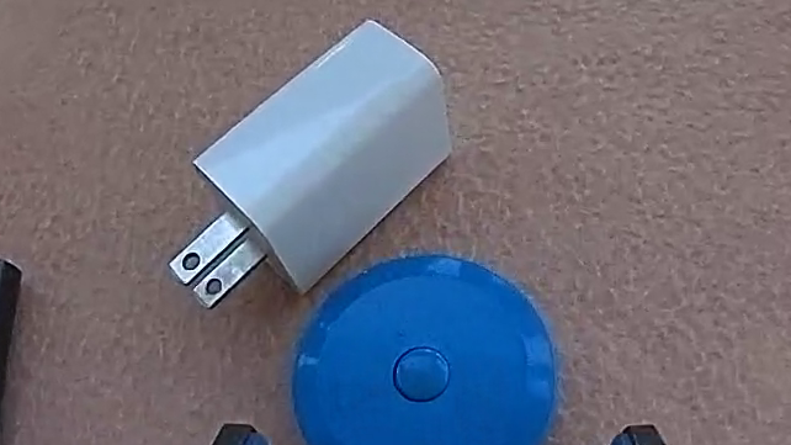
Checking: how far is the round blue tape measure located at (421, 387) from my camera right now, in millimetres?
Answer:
Maybe 135 mm.
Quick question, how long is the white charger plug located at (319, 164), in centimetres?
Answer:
It's 6.3 cm long.
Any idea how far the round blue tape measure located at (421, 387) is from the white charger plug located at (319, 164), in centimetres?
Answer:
I'd say 4.4 cm.
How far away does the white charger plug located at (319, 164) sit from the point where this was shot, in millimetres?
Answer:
Looks like 136 mm.
